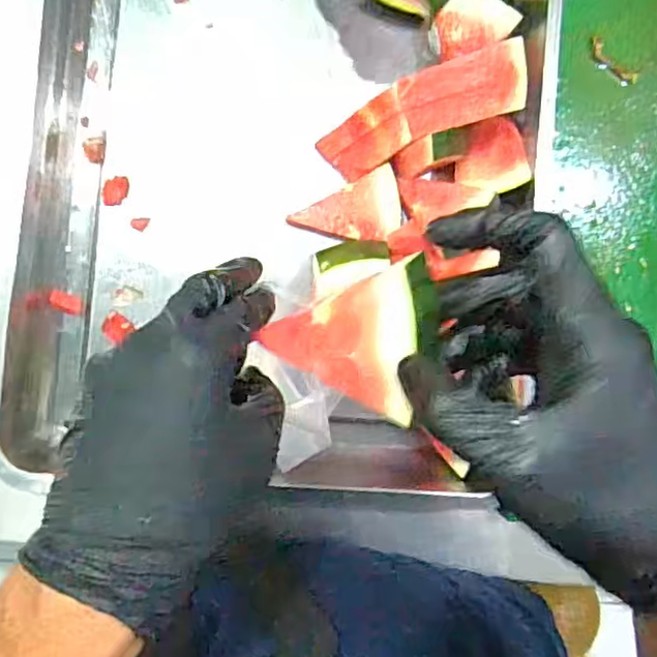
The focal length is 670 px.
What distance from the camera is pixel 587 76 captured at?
0.536 meters

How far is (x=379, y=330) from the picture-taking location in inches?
10.67

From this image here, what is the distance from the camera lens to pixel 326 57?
52.4 cm

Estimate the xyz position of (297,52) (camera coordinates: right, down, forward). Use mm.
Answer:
(-25, -223, 523)

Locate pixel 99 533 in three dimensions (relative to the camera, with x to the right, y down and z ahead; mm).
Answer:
(-78, 70, 234)

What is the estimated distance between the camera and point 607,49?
53.9 centimetres

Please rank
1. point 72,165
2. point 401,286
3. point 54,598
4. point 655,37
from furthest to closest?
1. point 655,37
2. point 72,165
3. point 401,286
4. point 54,598

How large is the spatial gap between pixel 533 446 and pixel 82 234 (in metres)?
0.387

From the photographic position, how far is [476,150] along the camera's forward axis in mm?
511

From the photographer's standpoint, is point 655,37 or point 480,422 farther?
point 655,37

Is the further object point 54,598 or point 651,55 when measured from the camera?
point 651,55

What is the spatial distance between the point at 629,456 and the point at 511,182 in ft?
0.996

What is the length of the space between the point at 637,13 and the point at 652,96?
0.225 feet

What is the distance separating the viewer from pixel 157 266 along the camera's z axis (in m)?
0.508

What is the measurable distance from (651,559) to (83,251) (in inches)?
16.67

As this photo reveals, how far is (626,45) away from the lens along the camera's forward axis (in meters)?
0.540

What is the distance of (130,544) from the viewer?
23.2cm

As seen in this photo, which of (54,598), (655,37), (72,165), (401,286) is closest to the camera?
(54,598)

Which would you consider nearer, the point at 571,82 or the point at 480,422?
the point at 480,422

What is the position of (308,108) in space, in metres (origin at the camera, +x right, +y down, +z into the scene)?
(-0.016, -0.178, 0.527)

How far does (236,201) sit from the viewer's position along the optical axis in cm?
52.1

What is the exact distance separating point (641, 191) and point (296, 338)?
0.386 metres

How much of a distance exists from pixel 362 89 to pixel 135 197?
19.9 centimetres
